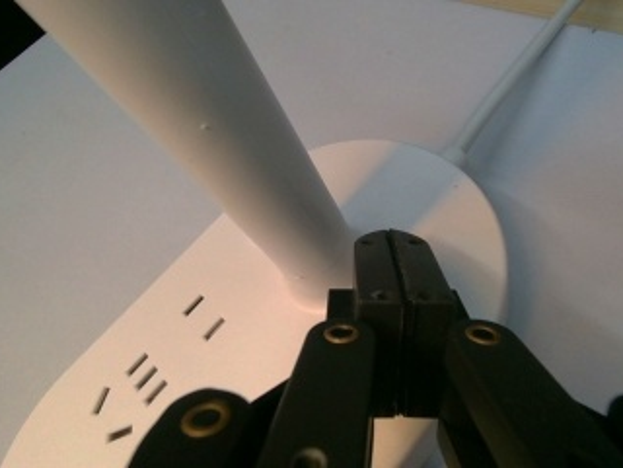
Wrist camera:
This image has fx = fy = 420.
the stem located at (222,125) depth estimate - 0.069 m
